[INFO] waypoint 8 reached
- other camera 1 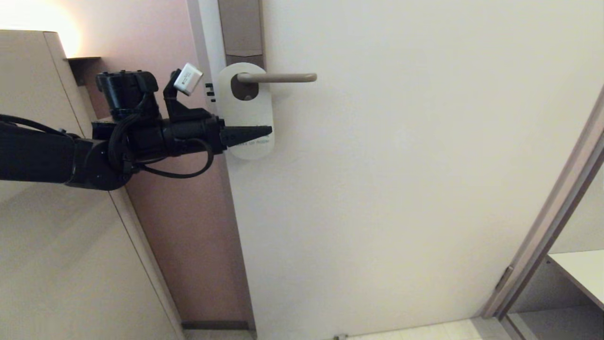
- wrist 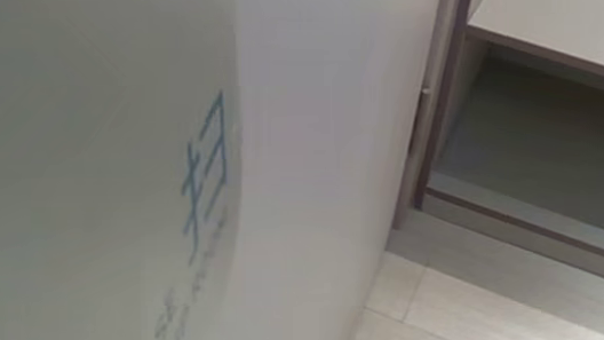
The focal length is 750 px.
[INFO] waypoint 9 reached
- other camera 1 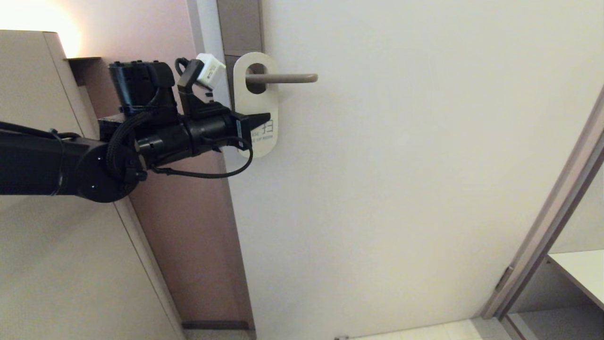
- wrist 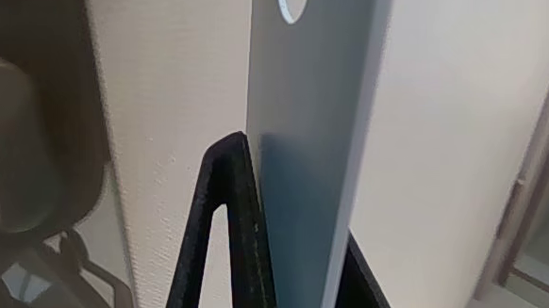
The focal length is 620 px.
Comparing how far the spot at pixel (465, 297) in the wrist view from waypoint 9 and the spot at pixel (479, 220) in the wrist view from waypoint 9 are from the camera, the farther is the spot at pixel (465, 297) in the wrist view from waypoint 9.
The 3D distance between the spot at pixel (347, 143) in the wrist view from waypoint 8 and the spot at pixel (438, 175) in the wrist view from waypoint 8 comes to 69 centimetres.
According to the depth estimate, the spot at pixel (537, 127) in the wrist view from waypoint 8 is 141 centimetres from the camera.
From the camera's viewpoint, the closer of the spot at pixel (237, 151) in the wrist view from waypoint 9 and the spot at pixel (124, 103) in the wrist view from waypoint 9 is the spot at pixel (237, 151) in the wrist view from waypoint 9.
